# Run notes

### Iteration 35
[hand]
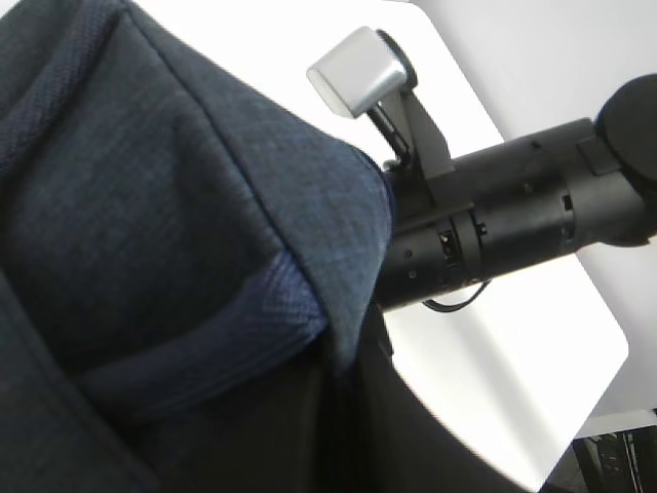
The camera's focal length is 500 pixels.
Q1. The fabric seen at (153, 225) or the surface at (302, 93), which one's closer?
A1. The fabric seen at (153, 225) is closer to the camera.


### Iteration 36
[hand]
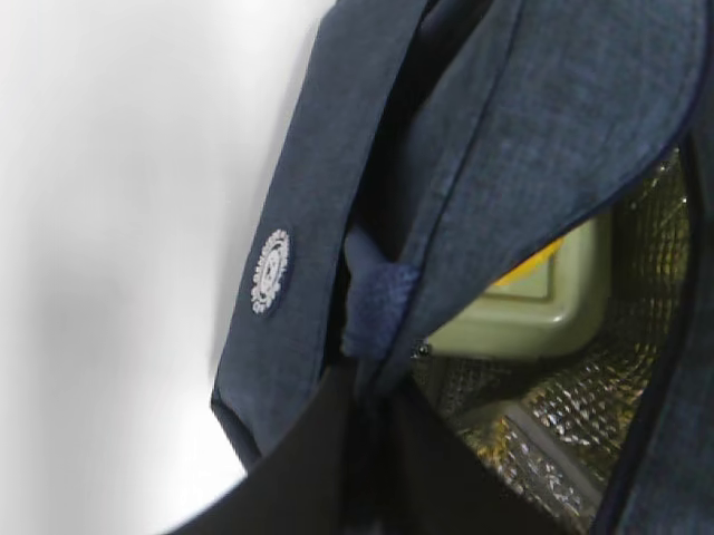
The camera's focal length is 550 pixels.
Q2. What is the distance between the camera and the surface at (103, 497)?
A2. Looks like 28.7cm.

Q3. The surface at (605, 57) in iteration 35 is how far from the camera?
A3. The surface at (605, 57) in iteration 35 sits about 61.5cm away.

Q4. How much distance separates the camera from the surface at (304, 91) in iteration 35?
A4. Somewhere near 53.8cm.

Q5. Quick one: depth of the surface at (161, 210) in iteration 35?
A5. Roughly 10.6cm.

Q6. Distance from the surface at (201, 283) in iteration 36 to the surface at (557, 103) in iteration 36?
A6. Roughly 24.1cm in a straight line.

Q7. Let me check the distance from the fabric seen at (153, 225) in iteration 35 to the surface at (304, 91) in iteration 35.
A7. Estimated: 45.6cm.

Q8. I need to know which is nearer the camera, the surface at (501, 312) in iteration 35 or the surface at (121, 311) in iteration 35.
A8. The surface at (121, 311) in iteration 35 is nearer.

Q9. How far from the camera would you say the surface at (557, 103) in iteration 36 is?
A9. The depth is 11.0cm.

